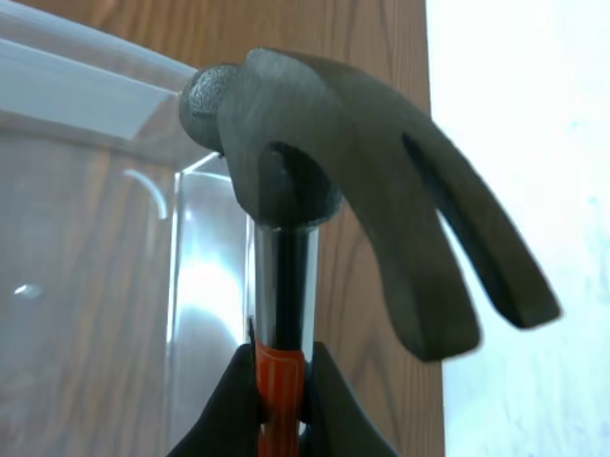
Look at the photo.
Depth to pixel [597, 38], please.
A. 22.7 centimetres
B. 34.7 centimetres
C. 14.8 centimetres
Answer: B. 34.7 centimetres
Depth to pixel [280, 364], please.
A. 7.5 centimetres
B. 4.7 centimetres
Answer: A. 7.5 centimetres
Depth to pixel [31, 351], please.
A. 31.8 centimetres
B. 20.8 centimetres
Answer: B. 20.8 centimetres
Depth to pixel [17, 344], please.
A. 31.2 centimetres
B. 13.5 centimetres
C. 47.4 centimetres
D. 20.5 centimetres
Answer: D. 20.5 centimetres
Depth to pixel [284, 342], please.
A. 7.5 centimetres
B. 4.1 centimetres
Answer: A. 7.5 centimetres
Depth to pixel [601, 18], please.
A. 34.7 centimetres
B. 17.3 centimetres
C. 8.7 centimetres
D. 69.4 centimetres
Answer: A. 34.7 centimetres
